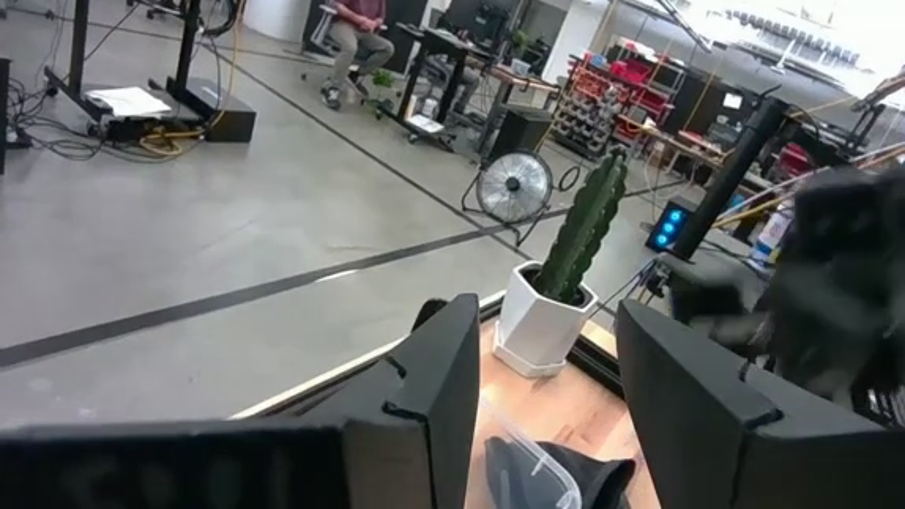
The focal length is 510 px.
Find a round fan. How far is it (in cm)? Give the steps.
Position in the image: (516, 178)
Opposite edges: (476, 196), (551, 178)
Span in pixels = sqrt((551 - 476)**2 + (196 - 178)**2) = 77 px
Physical span ~ 56.9 cm
Depth = focal length * physical span / span in pixels = 510 * 56.9 / 77 = 376.9 cm
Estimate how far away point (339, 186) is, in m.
3.400
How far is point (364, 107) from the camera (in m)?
5.215
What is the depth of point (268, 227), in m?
2.650
